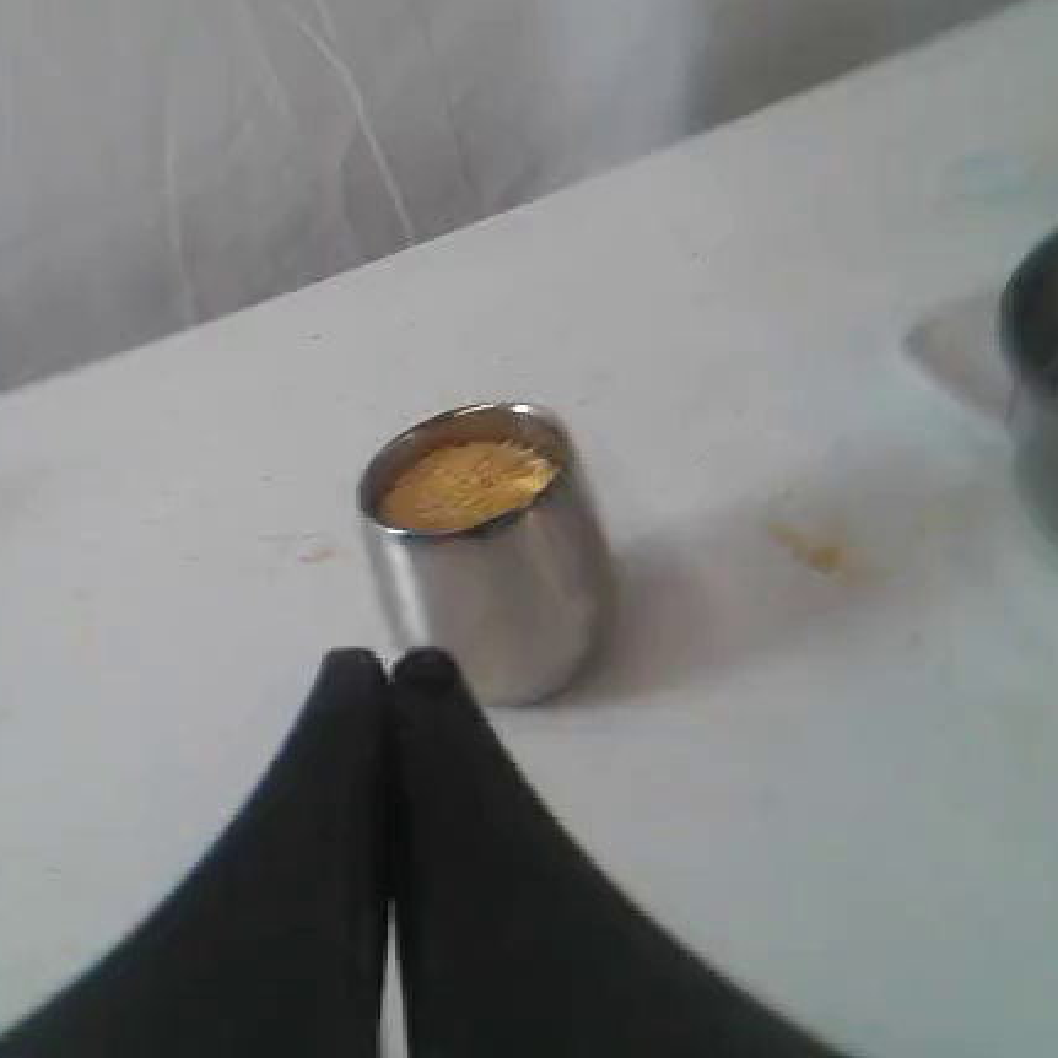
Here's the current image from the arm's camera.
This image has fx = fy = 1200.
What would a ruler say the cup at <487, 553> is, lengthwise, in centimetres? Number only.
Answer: 9.6
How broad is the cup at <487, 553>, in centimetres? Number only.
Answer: 6.7
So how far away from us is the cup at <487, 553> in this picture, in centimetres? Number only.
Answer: 33.0
